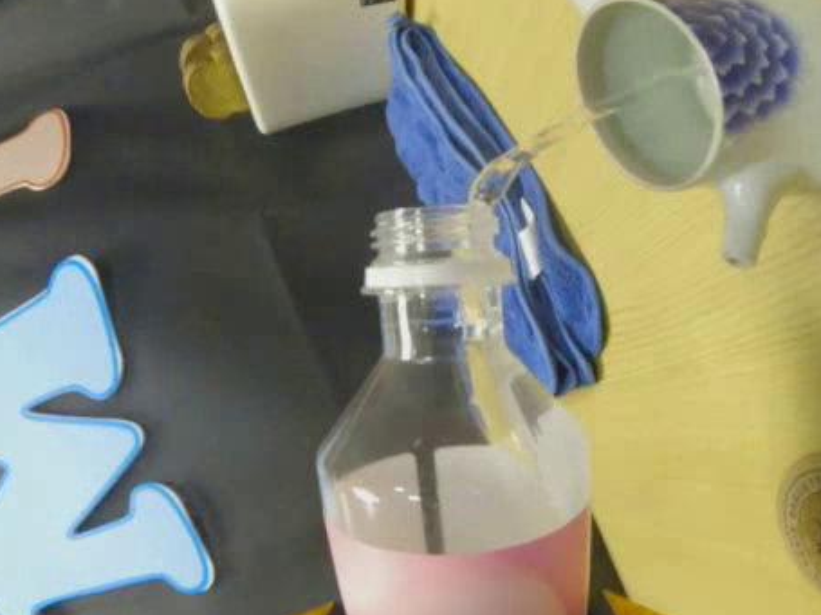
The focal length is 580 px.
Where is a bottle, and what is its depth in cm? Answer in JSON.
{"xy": [455, 446], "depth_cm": 10.3}
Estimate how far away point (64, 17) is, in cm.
47.8
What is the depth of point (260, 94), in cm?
45.2
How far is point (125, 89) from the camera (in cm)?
47.9
